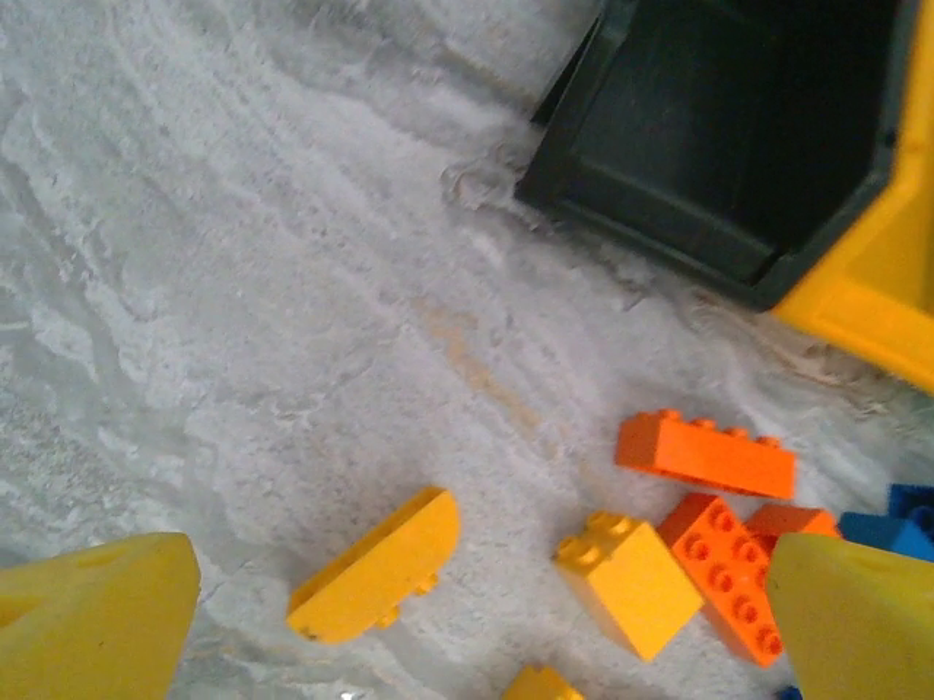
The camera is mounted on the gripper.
**If the yellow-orange lego @ (543,677) were spun around to face directly toward the orange brick @ (695,452), which side of the picture would it be facing, right or left?**
right

**To approach the yellow-orange lego @ (543,677) from the side away from the yellow lego @ (355,594), do I come in from the left or right, in the camera view?**
right

**If the yellow lego @ (355,594) is pushed straight away from the orange brick @ (695,452), which way does the yellow lego @ (355,594) slide in the image, right or left?**
left

